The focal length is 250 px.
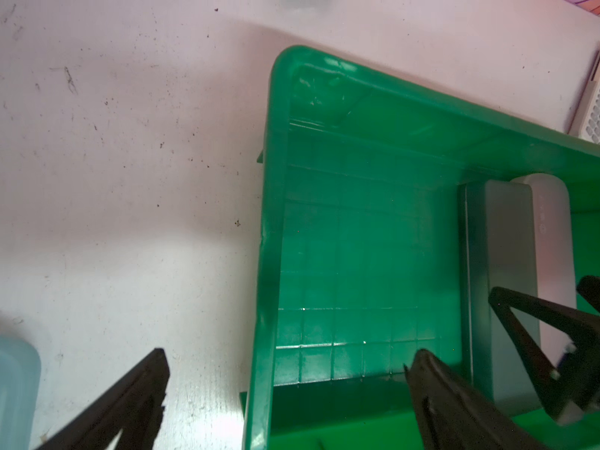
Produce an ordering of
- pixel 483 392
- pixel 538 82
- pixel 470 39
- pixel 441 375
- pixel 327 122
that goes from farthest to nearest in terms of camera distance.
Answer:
pixel 538 82 → pixel 470 39 → pixel 483 392 → pixel 327 122 → pixel 441 375

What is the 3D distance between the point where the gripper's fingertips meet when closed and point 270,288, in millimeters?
37

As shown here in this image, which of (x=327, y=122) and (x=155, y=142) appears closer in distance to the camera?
(x=155, y=142)

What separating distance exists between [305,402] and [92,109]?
0.241 meters

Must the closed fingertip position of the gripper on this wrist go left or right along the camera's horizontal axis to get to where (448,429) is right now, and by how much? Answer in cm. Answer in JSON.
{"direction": "right", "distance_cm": 5.0}

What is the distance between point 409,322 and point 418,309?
14mm

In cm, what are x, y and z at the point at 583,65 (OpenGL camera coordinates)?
(39.4, 20.8, -36.6)

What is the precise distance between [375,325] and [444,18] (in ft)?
1.003

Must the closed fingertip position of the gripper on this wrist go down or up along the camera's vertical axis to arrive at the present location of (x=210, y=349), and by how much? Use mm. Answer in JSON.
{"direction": "down", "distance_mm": 31}

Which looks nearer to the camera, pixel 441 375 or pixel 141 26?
pixel 441 375

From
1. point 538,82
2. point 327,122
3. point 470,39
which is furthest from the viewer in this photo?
point 538,82

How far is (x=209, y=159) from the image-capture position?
17.8 cm

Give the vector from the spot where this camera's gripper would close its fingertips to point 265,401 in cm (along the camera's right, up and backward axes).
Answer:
(-1.2, -3.1, -2.7)

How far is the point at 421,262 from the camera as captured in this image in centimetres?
23.8

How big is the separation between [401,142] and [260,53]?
136 mm

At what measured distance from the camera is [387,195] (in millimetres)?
227

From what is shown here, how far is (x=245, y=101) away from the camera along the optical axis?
7.45 inches

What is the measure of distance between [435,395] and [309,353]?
5.02 inches

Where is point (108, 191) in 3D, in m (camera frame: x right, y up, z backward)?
(-0.122, 0.020, -0.154)

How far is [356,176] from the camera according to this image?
217 millimetres

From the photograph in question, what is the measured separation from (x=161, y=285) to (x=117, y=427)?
0.104m

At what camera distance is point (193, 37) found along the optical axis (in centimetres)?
17.8

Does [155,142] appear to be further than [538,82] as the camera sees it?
No

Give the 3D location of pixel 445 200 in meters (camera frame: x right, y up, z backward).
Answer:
(0.141, 0.023, -0.252)

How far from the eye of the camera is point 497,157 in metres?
0.242

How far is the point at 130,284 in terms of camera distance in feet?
0.512

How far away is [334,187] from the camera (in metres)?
0.209
